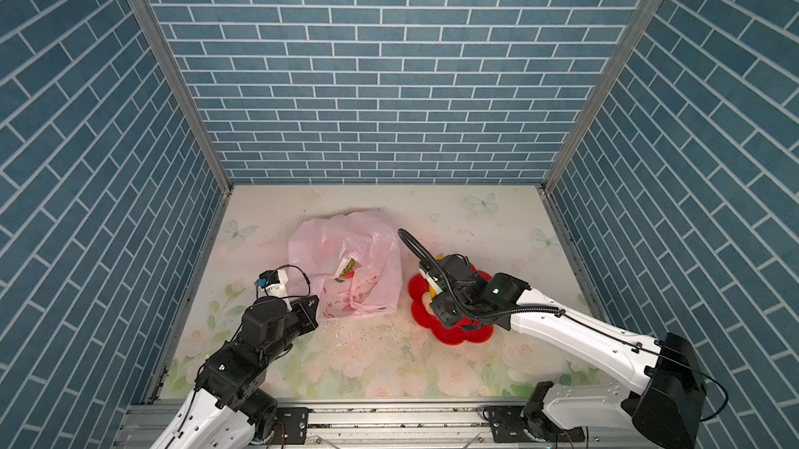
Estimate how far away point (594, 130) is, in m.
1.029
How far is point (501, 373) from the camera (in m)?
0.834
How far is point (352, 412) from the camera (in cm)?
78.1
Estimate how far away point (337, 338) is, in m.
0.884
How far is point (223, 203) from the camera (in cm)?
124.0
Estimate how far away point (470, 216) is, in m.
1.162
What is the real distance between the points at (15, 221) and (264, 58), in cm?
63.7
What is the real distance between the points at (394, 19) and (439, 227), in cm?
62.0
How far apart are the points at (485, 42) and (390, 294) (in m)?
0.701
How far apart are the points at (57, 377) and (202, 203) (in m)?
0.616
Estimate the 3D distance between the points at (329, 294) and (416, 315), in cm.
25.3
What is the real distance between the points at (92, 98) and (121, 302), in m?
0.433
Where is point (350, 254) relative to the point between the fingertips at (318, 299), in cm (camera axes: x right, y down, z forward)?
6.7, -9.3, 8.7
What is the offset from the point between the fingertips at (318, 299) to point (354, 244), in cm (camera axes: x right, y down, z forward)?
7.8, -11.8, 9.7
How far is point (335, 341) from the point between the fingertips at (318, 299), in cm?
17.2
